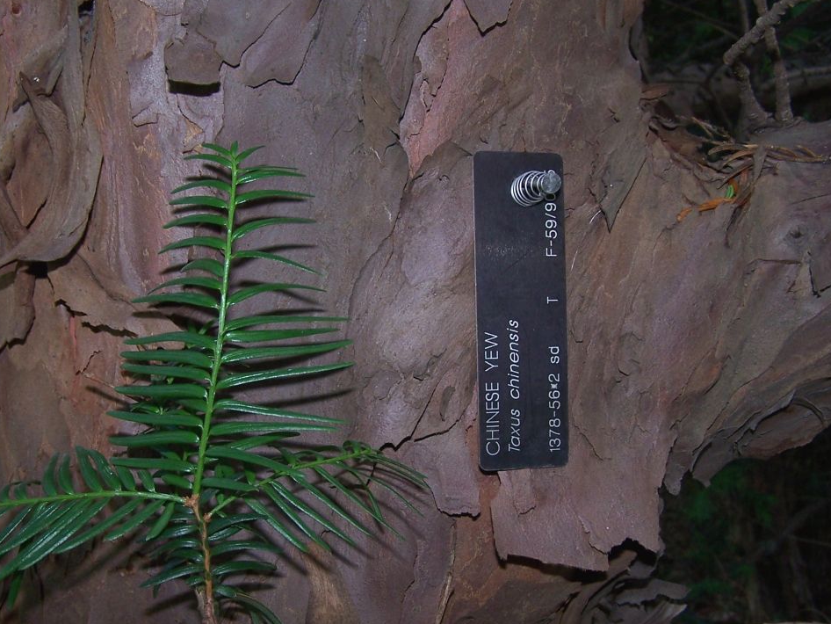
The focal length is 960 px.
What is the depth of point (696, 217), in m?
0.280
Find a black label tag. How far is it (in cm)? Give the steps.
Position in the image: (520, 312)
Opposite edges: (516, 155), (524, 468)
Span in pixels = √((524 − 516)² + (468 − 155)²) = 313 px
True span ≈ 8.8 cm
Distance from the camera = focal length × true span / span in pixels = 960 × 8.8 / 313 = 27.0 cm
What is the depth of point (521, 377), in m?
0.271
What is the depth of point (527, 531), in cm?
27.3
